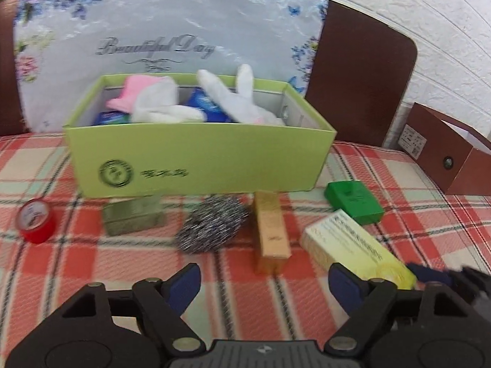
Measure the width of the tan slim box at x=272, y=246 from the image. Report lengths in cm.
Roughly 2.7 cm
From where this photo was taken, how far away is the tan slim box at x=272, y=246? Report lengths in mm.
Roughly 219 mm
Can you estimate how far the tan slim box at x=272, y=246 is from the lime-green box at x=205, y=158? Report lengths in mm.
Roughly 108 mm
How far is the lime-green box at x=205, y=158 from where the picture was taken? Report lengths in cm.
Roughly 25.2 cm
